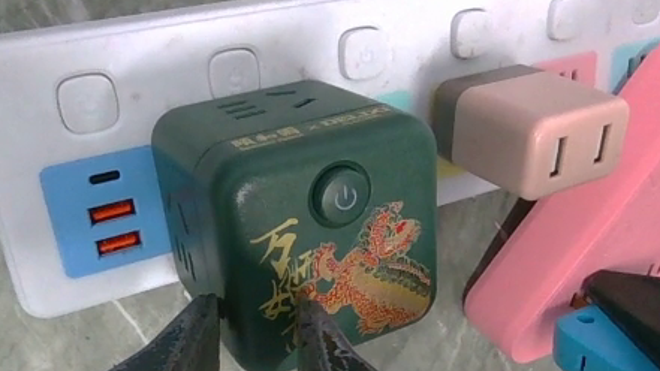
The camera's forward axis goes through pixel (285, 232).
how far is the white power strip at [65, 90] from the camera along each axis (x right, y down, z forward)? give three numbers in cm.

(-5.7, -3.6, 16.5)

Taking the camera as the origin, where is the plug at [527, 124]? Express it as x, y, z in cm along x right, y down, z forward.

(6.7, -3.0, 17.9)

